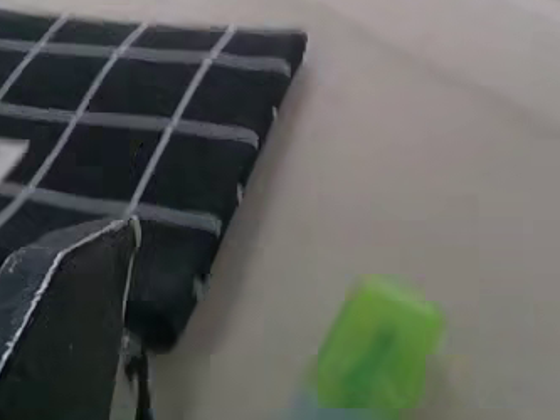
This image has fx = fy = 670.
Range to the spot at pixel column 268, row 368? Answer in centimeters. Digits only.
17.2

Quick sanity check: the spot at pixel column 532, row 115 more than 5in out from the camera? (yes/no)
yes

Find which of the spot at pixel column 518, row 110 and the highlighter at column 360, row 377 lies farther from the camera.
spot at pixel column 518, row 110

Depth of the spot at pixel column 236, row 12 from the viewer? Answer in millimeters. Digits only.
245

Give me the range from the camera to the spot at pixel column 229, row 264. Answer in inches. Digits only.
7.6

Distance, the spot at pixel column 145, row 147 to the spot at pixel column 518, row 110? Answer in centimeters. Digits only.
11.9

